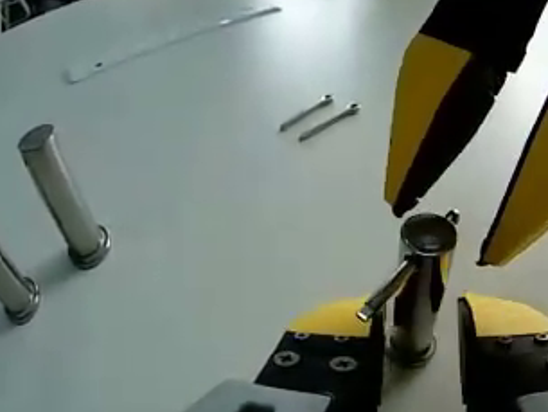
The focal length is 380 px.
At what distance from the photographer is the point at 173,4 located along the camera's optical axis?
55.6 cm

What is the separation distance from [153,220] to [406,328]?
13.5cm

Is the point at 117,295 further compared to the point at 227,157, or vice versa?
the point at 227,157

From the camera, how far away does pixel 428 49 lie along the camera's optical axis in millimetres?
89

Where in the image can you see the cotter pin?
(385, 294)

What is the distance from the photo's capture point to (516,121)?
0.218m

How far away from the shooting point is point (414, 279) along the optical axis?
0.295 ft

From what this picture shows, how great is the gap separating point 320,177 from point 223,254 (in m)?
0.068

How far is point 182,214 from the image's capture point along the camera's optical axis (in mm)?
193

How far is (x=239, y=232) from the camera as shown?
18.0 centimetres

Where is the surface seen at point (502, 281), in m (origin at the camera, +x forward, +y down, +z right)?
(0.136, 0.035, 0.090)

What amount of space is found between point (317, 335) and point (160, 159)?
172 millimetres

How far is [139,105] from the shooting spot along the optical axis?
29.0 centimetres

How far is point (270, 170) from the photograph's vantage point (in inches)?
8.35

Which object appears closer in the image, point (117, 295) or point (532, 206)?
point (532, 206)

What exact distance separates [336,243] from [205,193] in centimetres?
7.7

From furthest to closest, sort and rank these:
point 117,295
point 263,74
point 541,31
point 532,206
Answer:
point 541,31 > point 263,74 > point 117,295 > point 532,206

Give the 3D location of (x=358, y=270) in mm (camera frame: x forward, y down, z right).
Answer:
(155, 27, 34)
